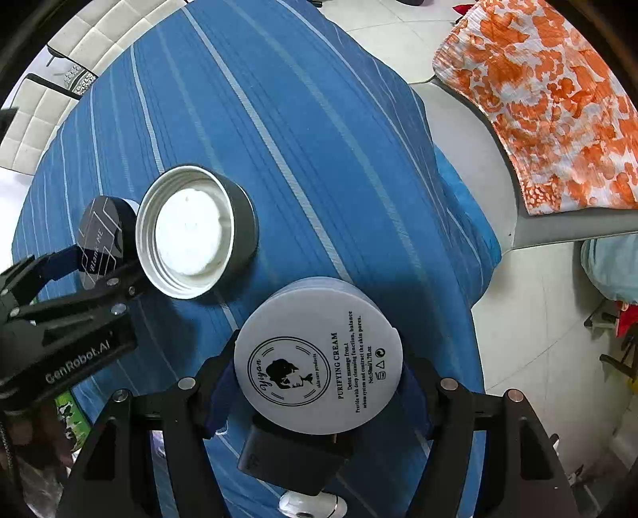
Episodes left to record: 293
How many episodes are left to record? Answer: 293 episodes
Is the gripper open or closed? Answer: The gripper is open, with its jaws spread apart around a container.
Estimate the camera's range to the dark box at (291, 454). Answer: 10.1cm
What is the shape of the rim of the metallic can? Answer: Circular
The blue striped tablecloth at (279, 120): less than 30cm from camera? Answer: yep
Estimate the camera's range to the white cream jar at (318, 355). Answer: 8.2cm
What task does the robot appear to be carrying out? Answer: The robot appears to be handling a round white container over a cloth-covered table.
